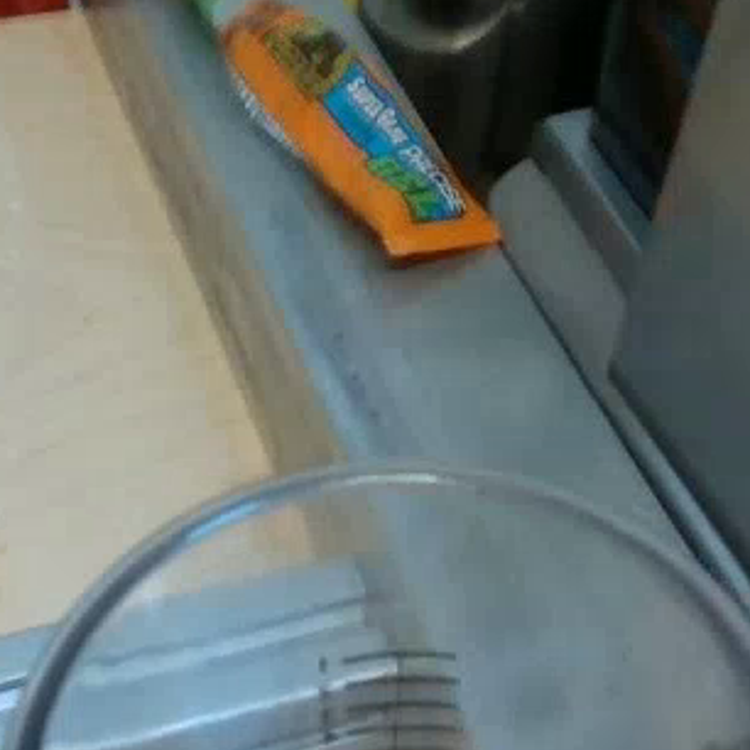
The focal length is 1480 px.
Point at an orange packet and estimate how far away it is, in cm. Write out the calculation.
Location: (322, 99)
Edges: (283, 141), (364, 59)
Apparent size = sqrt((364 - 283)^2 + (141 - 59)^2) = 115 px
Actual size: about 2.6 cm
Distance = focal length * actual size / apparent size = 1480 * 2.6 / 115 = 33.5 cm
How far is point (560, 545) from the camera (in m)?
0.118
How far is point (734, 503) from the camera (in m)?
0.257
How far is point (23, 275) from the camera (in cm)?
37.3
